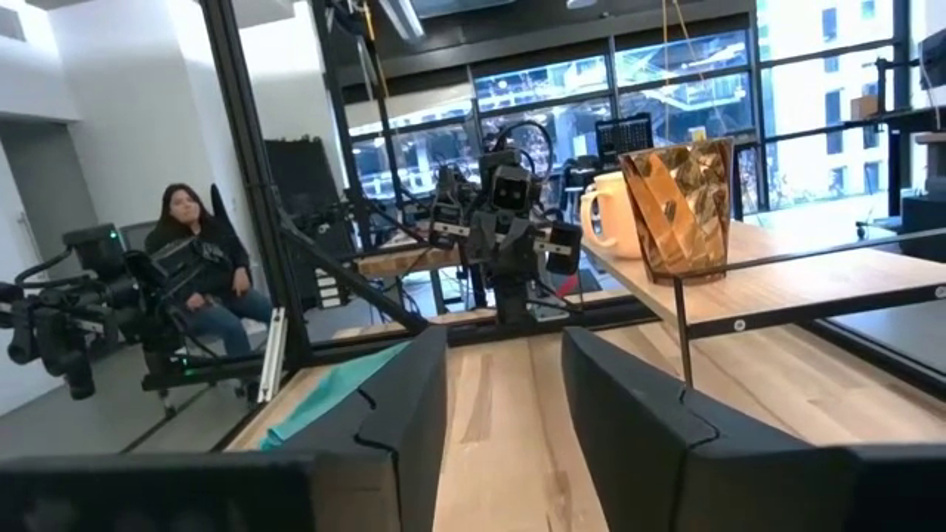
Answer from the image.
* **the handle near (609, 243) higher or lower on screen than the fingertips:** higher
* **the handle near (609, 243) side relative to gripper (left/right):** right
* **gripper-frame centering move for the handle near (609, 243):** 5.3 inches right / 4.0 inches down
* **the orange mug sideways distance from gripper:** 5.1 inches right
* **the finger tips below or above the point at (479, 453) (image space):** above
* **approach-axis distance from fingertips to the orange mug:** 15.6 inches
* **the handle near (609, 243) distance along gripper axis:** 15.2 inches
